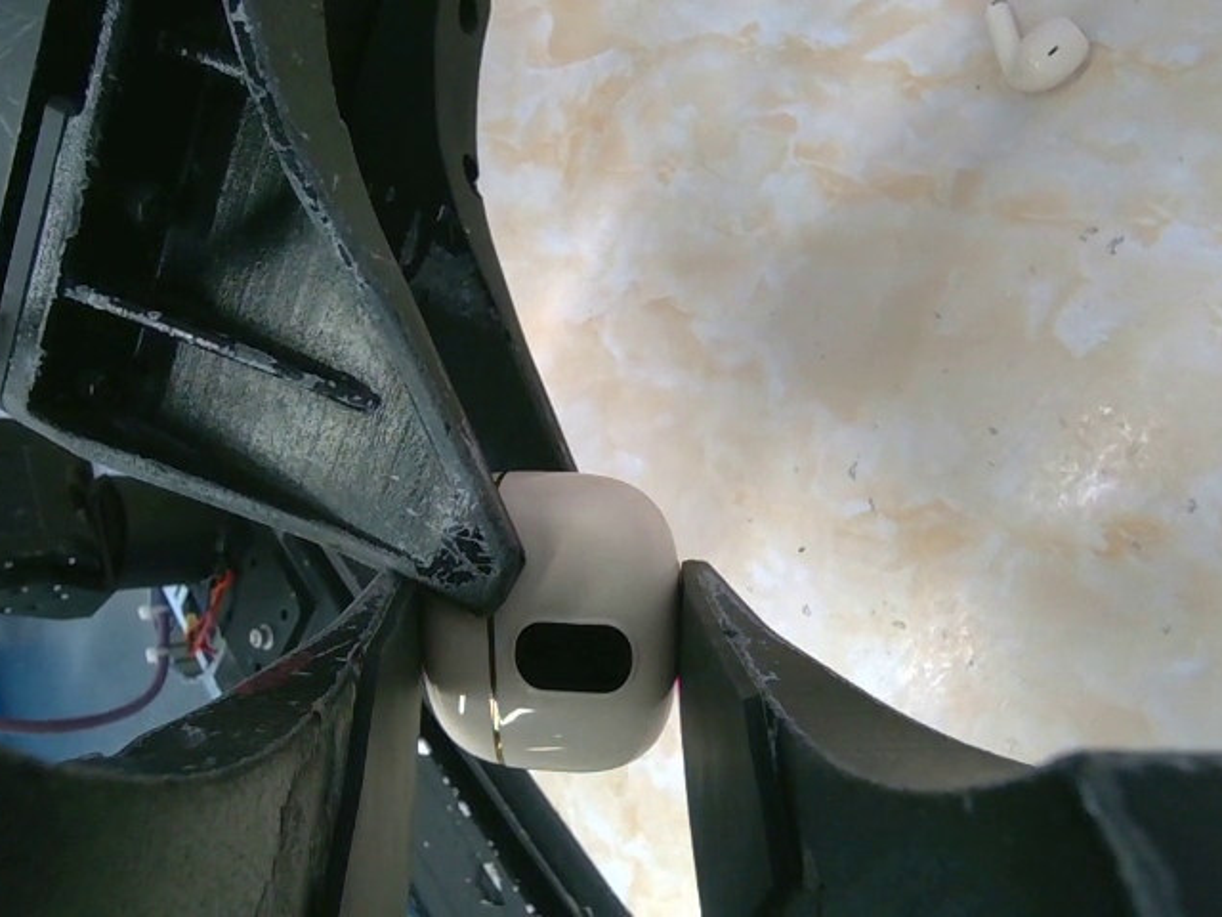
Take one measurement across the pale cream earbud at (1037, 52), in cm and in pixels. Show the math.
Actual size ≈ 2.3 cm
Edge pixels: (992, 40), (1081, 64)
Size in pixels = sqrt((1081 - 992)^2 + (64 - 40)^2) = 92 px
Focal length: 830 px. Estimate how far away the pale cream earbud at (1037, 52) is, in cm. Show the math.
Depth = focal length * actual size / size in pixels = 830 * 2.3 / 92 = 20.7 cm
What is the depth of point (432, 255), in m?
0.154
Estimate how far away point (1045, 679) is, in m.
0.215
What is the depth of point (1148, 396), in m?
0.201
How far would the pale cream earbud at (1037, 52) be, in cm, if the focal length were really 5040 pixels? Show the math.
Depth = focal length * actual size / size in pixels = 5040 * 2.3 / 92 = 126.0 cm
